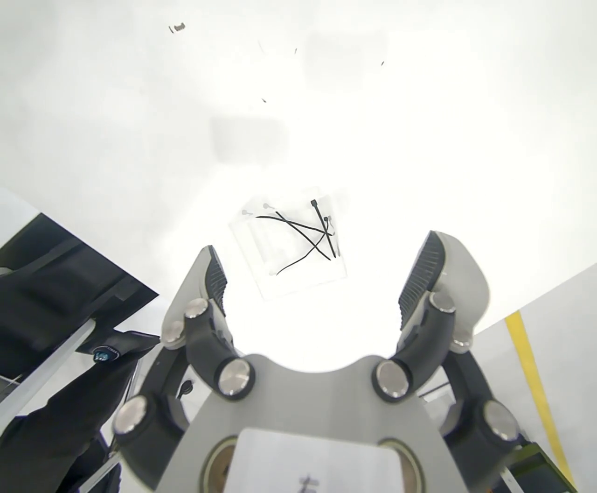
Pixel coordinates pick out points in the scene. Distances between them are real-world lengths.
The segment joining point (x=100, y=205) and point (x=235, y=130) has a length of 15.9 centimetres.
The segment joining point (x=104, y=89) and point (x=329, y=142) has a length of 19.8 centimetres.
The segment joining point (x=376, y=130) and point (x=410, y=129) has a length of 3.6 centimetres.
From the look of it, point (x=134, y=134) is 19.1 centimetres from the camera.
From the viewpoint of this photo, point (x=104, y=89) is 17.6 centimetres away.
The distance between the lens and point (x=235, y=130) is 19.9 centimetres.
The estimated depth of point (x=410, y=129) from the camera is 21.4 centimetres.
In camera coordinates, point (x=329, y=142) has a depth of 21.1 centimetres.
